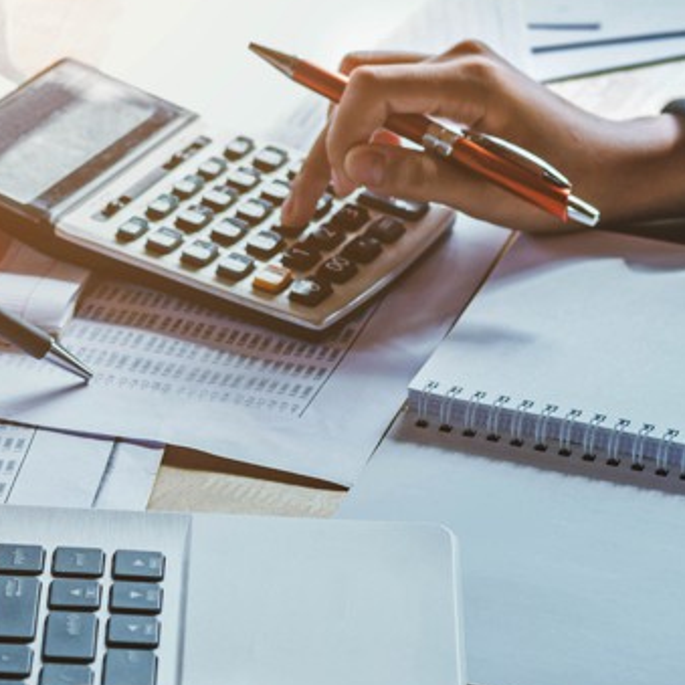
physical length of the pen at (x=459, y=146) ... 5 in.
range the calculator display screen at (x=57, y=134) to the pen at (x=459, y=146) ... 6 in.
